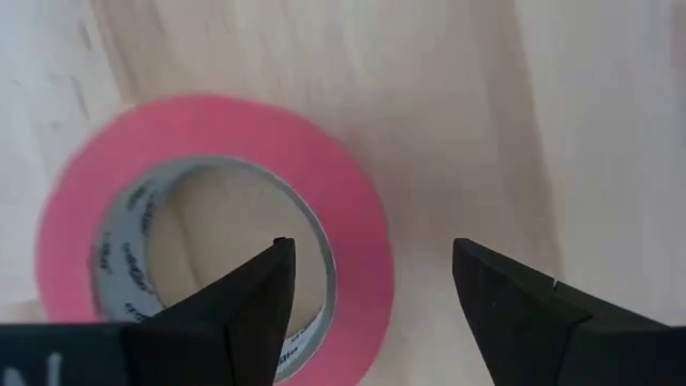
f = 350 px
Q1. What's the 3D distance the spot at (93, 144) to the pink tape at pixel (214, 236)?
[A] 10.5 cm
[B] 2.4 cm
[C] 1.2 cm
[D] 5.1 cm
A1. [D]

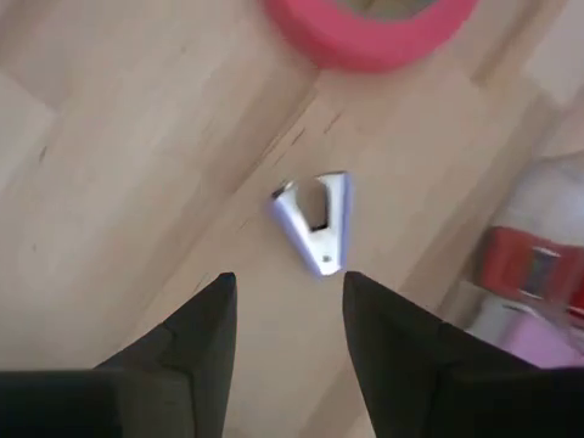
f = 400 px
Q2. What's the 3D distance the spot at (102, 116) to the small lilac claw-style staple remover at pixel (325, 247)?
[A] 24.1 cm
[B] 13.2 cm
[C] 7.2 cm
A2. [B]

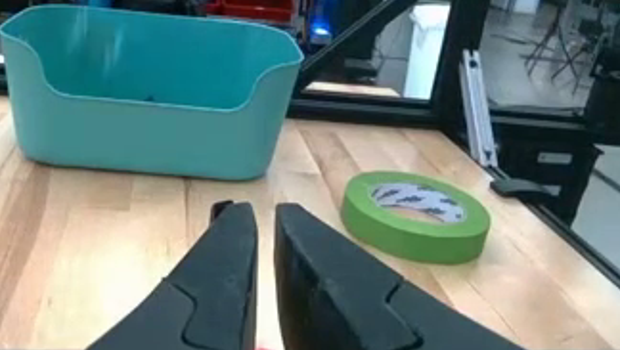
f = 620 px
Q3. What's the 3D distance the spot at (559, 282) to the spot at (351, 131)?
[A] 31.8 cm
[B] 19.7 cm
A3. [A]

